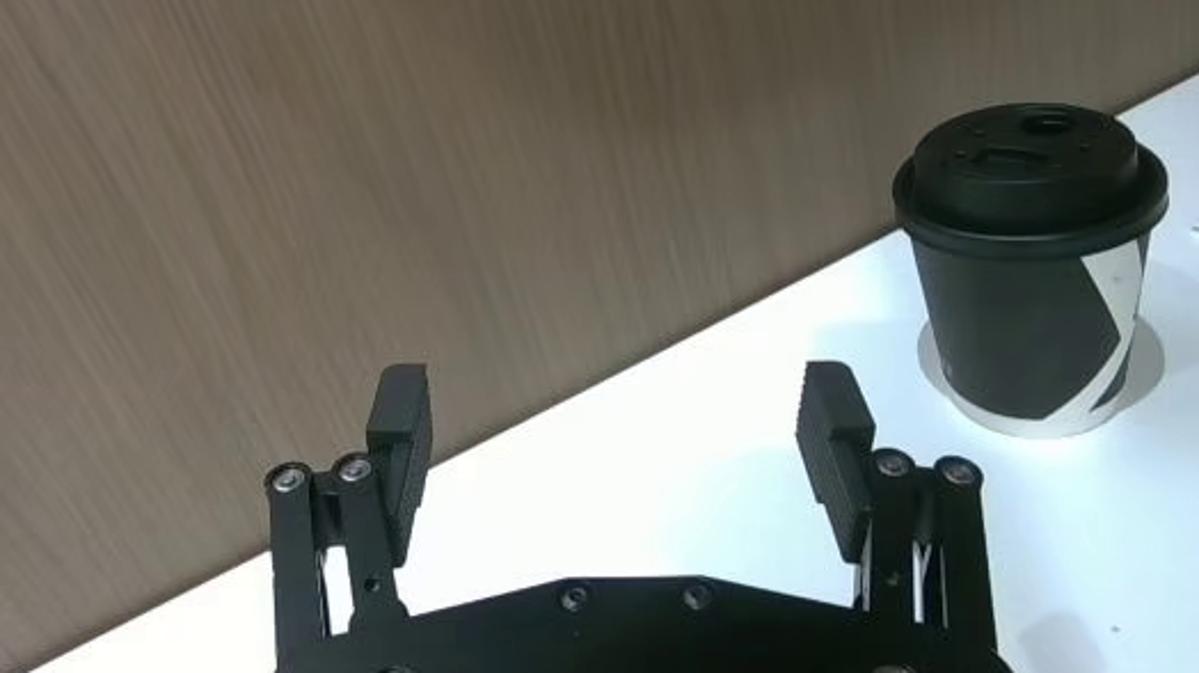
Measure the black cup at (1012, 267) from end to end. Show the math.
Real size ≈ 12.3 cm
Edge pixels: (976, 420), (1051, 104)
Apparent size = √((1051 - 976)² + (420 - 104)²) = 325 px
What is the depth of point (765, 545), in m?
0.328
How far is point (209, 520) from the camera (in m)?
0.381
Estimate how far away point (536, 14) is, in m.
0.377
